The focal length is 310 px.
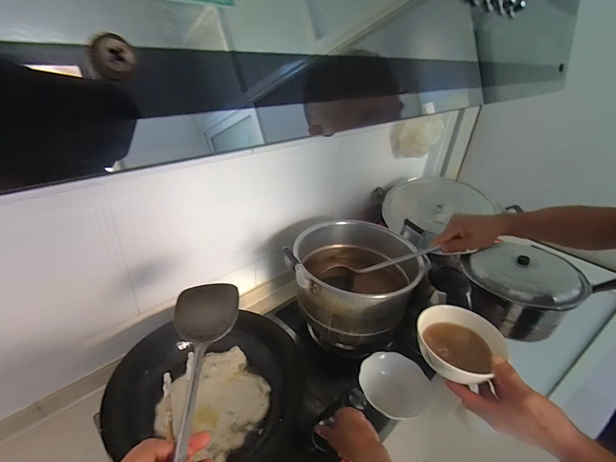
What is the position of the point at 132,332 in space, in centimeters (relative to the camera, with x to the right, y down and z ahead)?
(-37.5, 21.7, 67.2)

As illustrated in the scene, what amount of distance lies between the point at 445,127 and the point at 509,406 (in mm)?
1114

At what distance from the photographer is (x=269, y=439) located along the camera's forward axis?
534 millimetres

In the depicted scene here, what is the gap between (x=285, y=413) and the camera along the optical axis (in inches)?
22.01

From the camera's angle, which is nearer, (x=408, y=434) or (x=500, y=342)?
(x=500, y=342)

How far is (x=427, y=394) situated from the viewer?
26.23 inches

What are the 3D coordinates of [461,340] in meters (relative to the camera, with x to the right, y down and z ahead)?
(0.270, 0.193, 0.555)

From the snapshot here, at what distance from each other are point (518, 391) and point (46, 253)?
79.5cm

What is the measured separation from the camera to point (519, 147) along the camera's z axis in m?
0.993

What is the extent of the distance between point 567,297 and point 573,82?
0.511 meters

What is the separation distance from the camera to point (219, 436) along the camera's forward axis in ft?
1.737

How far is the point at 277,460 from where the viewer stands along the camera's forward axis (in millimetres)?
519

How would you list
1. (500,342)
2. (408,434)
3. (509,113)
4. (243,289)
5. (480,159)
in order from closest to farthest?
(500,342), (408,434), (243,289), (509,113), (480,159)

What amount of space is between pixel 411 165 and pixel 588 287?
2.054ft

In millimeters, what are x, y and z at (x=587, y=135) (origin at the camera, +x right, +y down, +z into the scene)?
(602, -205, 676)

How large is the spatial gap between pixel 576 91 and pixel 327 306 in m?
0.757

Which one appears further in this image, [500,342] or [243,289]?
[243,289]

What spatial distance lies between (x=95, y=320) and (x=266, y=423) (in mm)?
397

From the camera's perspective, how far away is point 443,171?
4.443 feet

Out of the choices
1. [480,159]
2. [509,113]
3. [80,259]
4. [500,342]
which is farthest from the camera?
[480,159]

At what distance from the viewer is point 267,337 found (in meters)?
0.623

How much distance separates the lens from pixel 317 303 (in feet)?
2.235

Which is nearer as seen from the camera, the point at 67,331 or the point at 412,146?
the point at 67,331
